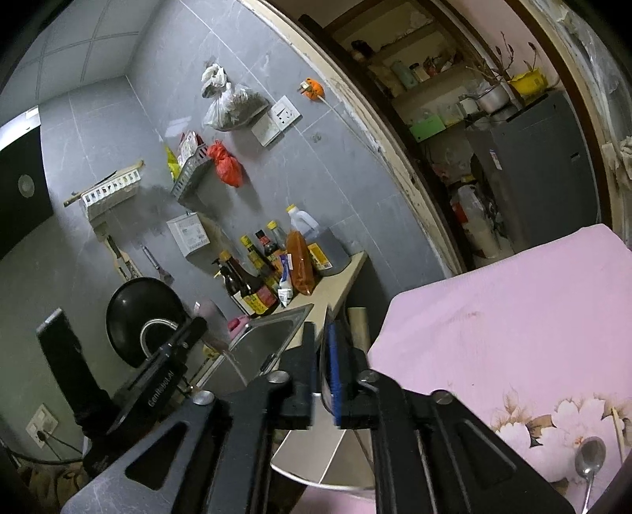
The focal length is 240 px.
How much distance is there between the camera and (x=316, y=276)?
81.4 cm

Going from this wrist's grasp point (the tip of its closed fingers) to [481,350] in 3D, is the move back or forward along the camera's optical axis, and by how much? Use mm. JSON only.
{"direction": "forward", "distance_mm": 105}

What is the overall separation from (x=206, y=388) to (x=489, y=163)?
151.4 cm

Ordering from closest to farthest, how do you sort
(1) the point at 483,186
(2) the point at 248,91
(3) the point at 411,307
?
(3) the point at 411,307 < (2) the point at 248,91 < (1) the point at 483,186

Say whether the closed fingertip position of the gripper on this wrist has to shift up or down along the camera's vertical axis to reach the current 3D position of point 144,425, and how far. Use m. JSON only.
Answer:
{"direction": "down", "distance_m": 0.058}

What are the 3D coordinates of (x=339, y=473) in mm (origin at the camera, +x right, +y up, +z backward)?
(16, -151, -129)

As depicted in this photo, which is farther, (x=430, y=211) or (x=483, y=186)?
(x=483, y=186)

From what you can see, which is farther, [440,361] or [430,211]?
[430,211]

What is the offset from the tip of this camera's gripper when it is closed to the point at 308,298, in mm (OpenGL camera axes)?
(-29, -60, -606)

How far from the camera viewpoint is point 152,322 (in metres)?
0.543

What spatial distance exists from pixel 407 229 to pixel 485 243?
1.103 meters

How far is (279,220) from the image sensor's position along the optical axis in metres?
0.868

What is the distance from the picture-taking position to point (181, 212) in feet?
2.968

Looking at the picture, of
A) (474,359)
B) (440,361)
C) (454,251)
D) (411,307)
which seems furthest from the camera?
(454,251)

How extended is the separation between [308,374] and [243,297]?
787 mm

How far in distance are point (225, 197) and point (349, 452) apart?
3.185 feet

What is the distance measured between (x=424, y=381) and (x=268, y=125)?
2.522 ft

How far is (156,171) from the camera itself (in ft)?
2.784

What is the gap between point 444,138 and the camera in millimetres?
1437

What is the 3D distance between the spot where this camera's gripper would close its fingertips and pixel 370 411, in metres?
0.065

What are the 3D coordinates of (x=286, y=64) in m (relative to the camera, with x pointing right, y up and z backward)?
(-0.092, 0.599, -0.529)

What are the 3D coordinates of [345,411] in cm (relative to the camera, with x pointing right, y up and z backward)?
(0.9, -4.6, -6.7)

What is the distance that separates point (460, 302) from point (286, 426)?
1.112 feet

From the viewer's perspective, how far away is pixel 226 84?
0.561 meters

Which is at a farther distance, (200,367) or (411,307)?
(200,367)

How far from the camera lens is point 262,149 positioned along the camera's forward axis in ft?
2.386

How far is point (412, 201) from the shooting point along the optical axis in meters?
0.636
